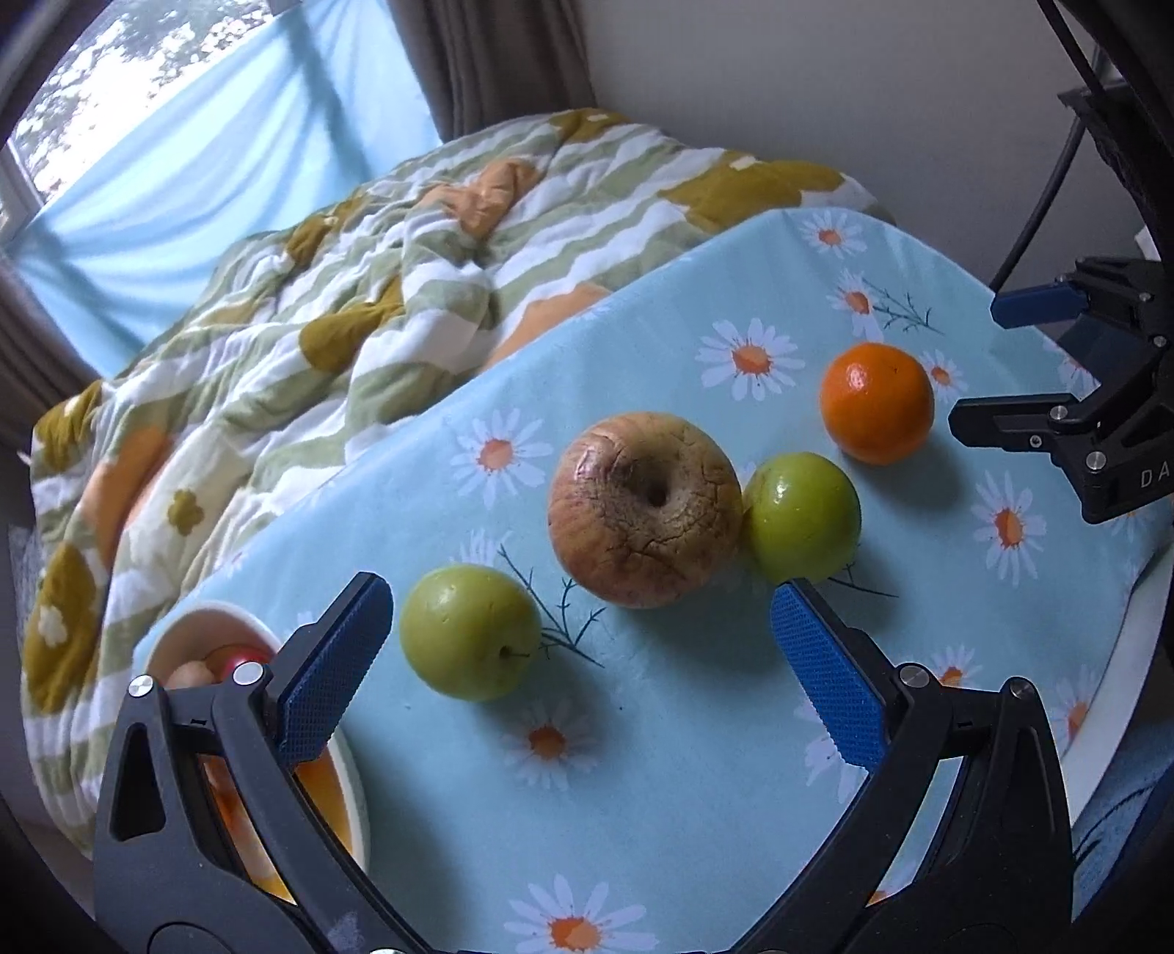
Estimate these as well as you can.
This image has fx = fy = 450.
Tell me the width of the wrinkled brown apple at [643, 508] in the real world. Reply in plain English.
It's about 6.9 cm across.
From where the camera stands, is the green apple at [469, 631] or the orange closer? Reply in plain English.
Closer: the green apple
